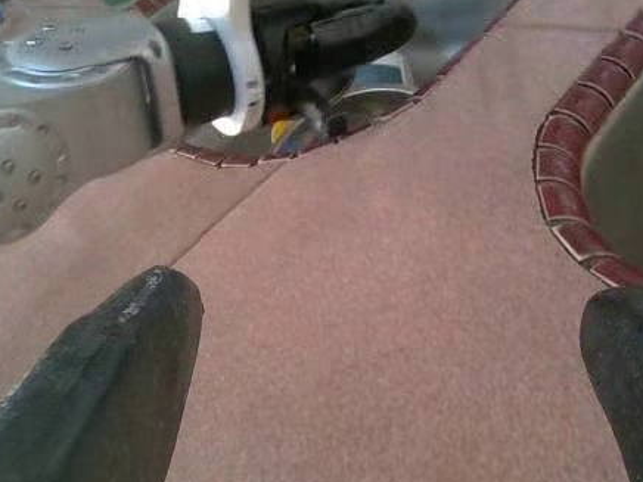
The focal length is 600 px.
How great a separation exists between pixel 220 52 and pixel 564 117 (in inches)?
5.81

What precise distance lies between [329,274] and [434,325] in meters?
0.048

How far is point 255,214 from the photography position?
25.5 cm

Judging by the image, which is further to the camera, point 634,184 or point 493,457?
point 634,184

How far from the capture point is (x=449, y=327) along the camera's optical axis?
175 millimetres

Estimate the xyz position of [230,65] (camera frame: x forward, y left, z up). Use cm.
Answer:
(27.0, 4.0, 7.8)

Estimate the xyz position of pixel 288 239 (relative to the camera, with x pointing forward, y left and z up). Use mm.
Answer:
(234, 13, 0)

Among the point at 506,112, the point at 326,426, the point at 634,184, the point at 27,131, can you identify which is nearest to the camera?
the point at 326,426

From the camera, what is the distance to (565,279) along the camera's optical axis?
17.2cm

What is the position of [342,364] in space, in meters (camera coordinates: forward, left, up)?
(0.180, -0.007, -0.038)

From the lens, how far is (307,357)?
188 mm

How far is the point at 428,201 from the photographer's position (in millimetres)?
220

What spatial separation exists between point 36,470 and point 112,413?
0.011 meters

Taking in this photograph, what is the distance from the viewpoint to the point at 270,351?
0.196 meters

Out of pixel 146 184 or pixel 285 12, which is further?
pixel 146 184

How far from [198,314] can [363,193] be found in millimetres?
145

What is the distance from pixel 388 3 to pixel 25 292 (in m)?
0.226

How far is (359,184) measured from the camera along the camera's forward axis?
9.57 inches

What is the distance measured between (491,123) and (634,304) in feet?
0.551

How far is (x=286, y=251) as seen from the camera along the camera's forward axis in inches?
9.03

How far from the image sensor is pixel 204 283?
0.234 metres

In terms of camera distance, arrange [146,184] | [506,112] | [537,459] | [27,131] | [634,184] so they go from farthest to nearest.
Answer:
[146,184], [634,184], [506,112], [27,131], [537,459]

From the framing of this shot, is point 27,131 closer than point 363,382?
No
